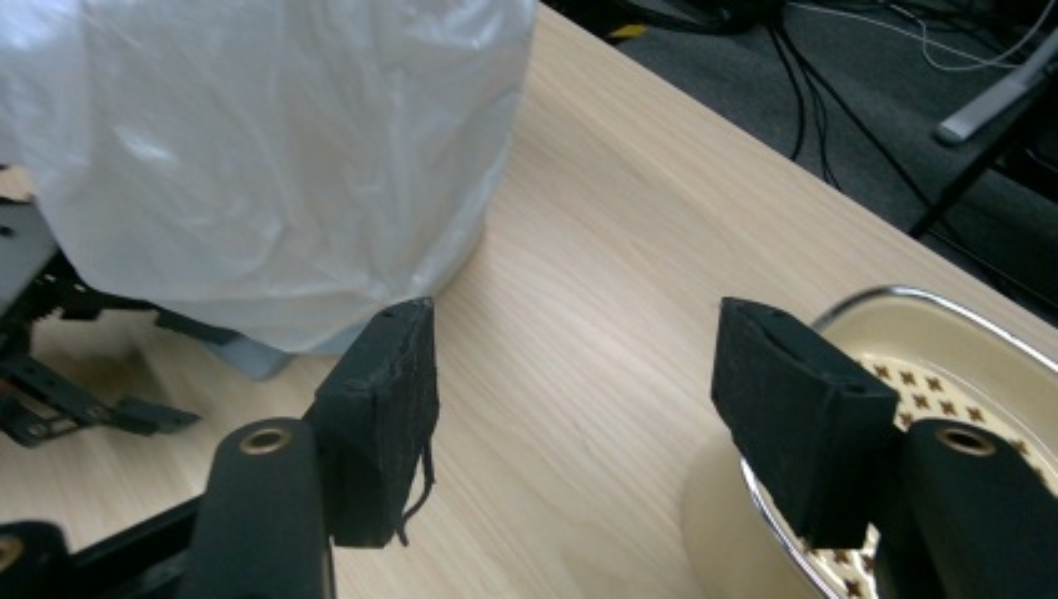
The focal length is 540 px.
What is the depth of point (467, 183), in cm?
27.5
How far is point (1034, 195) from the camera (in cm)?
130.4
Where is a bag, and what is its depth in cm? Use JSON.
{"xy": [275, 150], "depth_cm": 18.7}
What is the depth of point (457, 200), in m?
0.275
